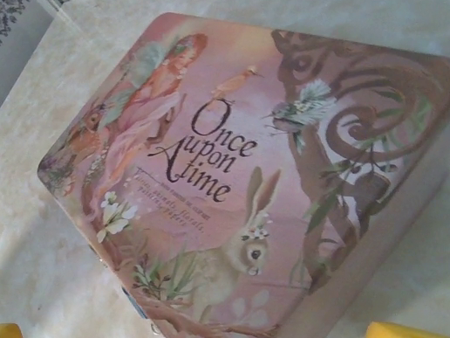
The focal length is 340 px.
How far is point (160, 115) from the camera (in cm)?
23.6
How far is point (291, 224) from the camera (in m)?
0.154
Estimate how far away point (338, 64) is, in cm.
17.6
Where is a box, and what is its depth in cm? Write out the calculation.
Pixel: (245, 169)
Edge pixels: (136, 308), (346, 41)
Apparent size = √((346 − 136)² + (308 − 41)²) = 340 px
Physical size ≈ 17.7 cm
Depth = focal length × physical size ÷ apparent size = 340 × 17.7 ÷ 340 = 17.7 cm
